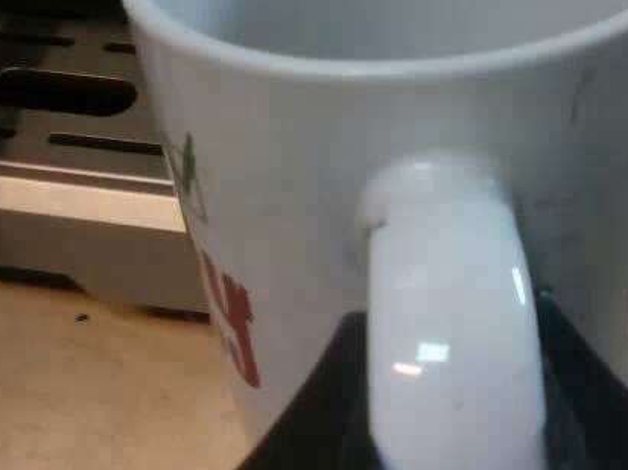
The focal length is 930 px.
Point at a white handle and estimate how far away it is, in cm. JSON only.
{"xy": [456, 412], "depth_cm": 8.3}
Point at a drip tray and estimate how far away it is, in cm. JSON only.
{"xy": [52, 181], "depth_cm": 31.0}
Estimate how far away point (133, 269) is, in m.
0.32
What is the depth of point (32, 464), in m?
0.30
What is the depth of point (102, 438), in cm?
30.9
